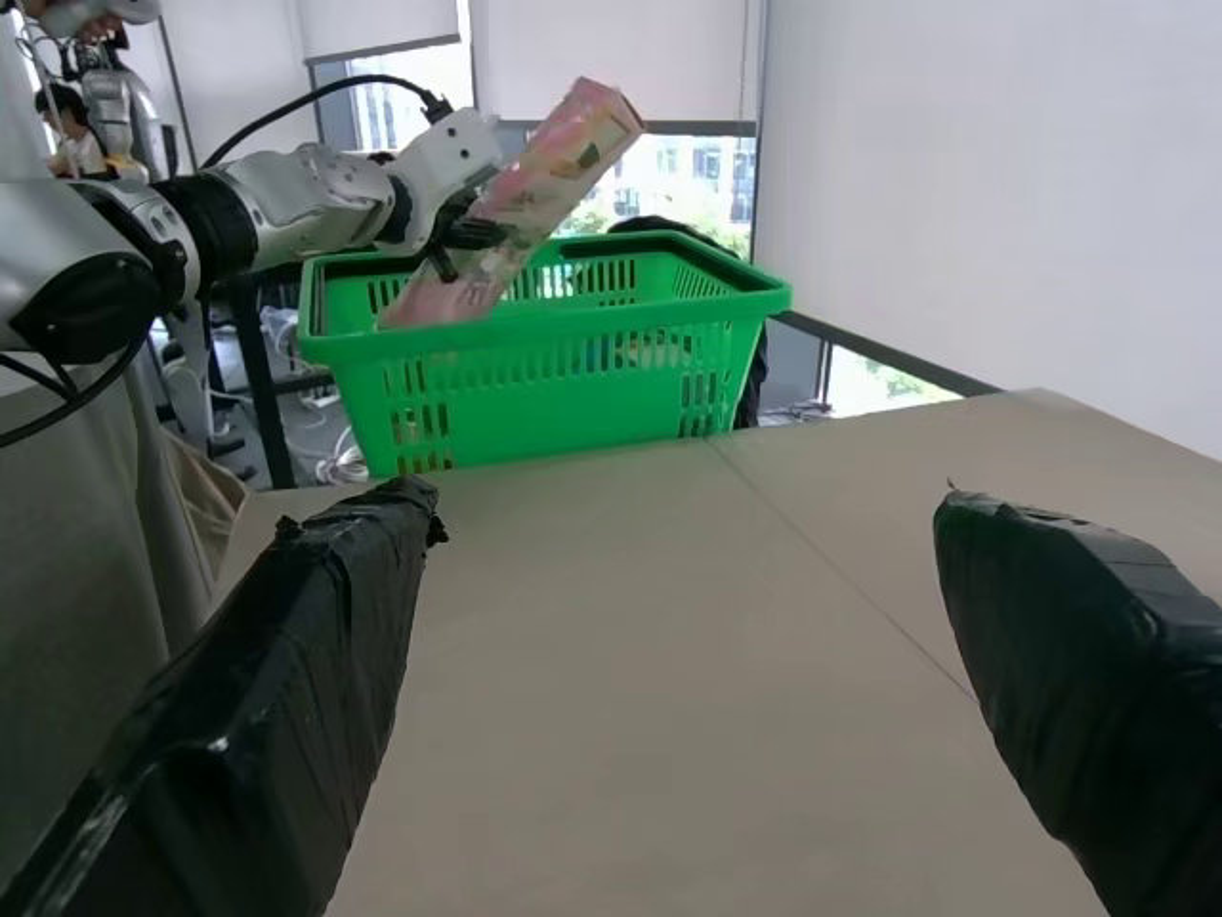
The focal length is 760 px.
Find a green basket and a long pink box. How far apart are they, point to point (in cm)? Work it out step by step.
Green basket: pixel (552, 373), depth ≈ 58.8 cm
Long pink box: pixel (514, 193), depth ≈ 54.8 cm
Offset in the image plane ≈ 12.9 cm
Depth offset = 58.8 − 54.8 = 4.0 cm
Straight-line distance = √(offset in the image plane² + depth offset²) = √(12.9² + 4.0²) = 13.5 cm
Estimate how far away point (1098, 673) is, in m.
0.07
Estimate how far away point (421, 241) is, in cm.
53.0
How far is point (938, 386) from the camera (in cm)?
97.2
